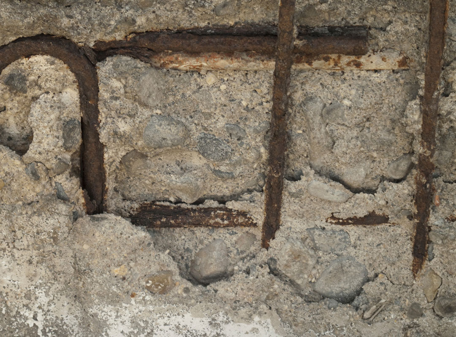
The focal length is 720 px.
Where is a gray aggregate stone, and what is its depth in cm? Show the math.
Pixel: (316, 131)
Opposite edges: (312, 96), (320, 166)
Span in pixels = √((320 − 312)² + (166 − 96)²) = 70 px
Actual span ≈ 5.4 cm
Depth = focal length × actual span ÷ span in pixels = 720 × 5.4 ÷ 70 = 55.5 cm
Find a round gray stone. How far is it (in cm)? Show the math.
Pixel: (342, 279)
Opposite edges: (318, 292), (365, 267)
Span in pixels = √((365 − 318)² + (292 − 267)²) = 53 px
Actual span ≈ 4.2 cm
Depth = focal length × actual span ÷ span in pixels = 720 × 4.2 ÷ 53 = 57.1 cm
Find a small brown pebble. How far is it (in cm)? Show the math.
Pixel: (160, 283)
Opposite edges: (145, 287), (172, 279)
Span in pixels = √((172 − 145)² + (287 − 279)²) = 28 px
Actual span ≈ 2.2 cm
Depth = focal length × actual span ÷ span in pixels = 720 × 2.2 ÷ 28 = 56.6 cm
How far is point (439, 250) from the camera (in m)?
0.56
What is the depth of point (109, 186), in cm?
57.1
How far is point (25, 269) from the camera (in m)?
0.57
